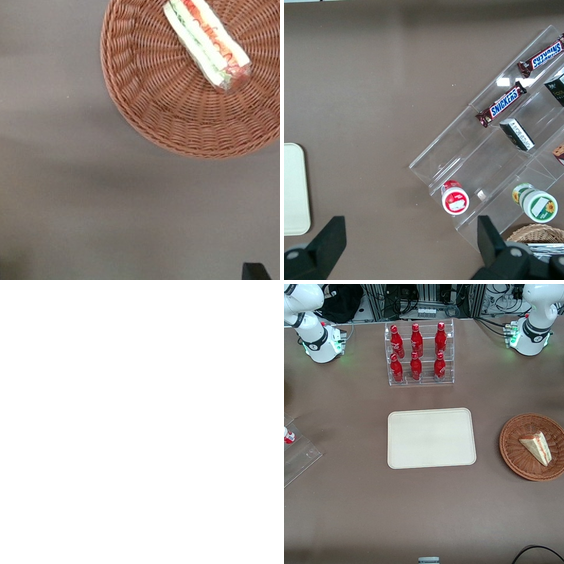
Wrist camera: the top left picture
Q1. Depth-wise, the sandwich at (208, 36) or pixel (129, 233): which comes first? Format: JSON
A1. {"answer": "sandwich at (208, 36)"}

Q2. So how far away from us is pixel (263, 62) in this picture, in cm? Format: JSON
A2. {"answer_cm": 56.1}

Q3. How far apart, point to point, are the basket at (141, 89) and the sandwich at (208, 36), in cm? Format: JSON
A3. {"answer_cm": 14.3}

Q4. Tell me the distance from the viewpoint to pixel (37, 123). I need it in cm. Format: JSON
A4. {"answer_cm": 63.7}

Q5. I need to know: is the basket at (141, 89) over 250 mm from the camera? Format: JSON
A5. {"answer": true}

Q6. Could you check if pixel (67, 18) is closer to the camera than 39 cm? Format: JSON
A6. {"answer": false}

